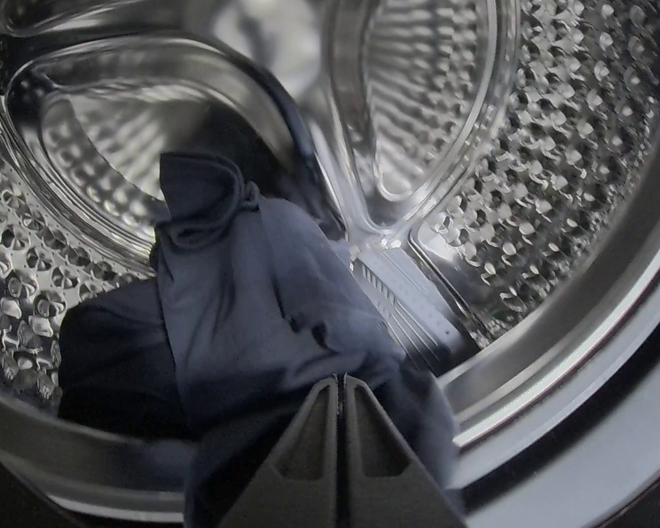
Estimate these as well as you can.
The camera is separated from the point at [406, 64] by 189mm.
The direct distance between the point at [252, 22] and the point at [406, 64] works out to 138mm.
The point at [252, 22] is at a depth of 134mm.
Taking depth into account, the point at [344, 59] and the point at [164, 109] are 147mm apart.
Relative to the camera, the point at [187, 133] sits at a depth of 178mm.
